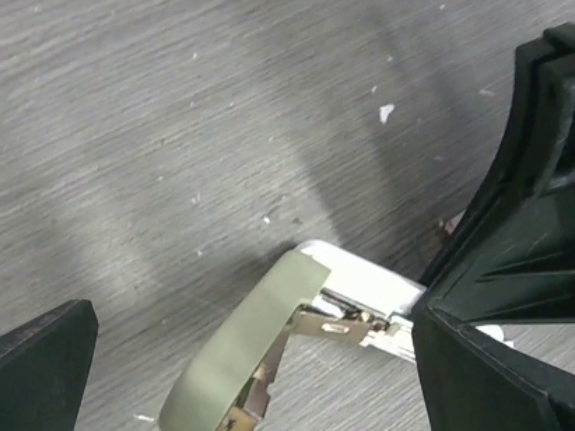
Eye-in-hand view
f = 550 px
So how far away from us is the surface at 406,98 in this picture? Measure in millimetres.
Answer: The camera is separated from the surface at 406,98 by 283 mm.
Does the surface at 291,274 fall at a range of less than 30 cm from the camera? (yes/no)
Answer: Yes
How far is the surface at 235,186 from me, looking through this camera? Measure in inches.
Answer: Along the camera's viewing axis, the surface at 235,186 is 9.6 in out.
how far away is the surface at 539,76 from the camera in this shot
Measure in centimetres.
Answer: The distance from the camera to the surface at 539,76 is 19.2 cm.
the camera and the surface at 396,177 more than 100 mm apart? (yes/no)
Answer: Yes
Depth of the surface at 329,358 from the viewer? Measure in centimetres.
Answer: From where the picture was taken, the surface at 329,358 is about 25.6 cm away.
